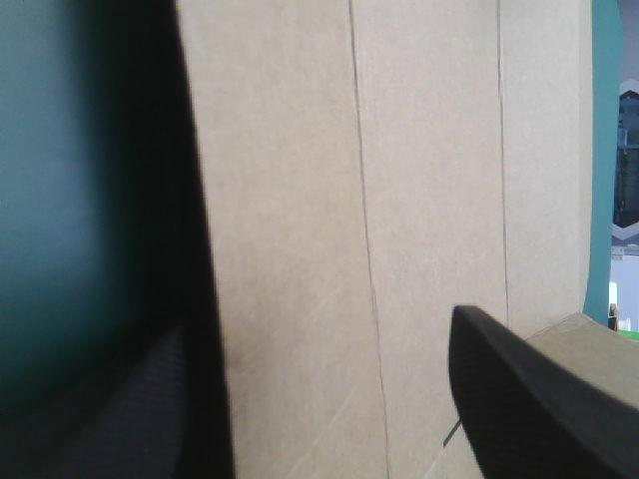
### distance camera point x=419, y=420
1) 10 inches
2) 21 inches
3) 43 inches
1

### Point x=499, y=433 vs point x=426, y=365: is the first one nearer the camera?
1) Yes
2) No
1

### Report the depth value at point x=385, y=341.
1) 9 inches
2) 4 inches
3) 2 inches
1

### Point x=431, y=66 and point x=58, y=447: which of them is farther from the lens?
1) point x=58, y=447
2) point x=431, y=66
2

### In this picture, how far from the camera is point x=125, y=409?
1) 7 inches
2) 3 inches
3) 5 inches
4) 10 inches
2

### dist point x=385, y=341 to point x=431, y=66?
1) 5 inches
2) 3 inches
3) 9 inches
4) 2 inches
1

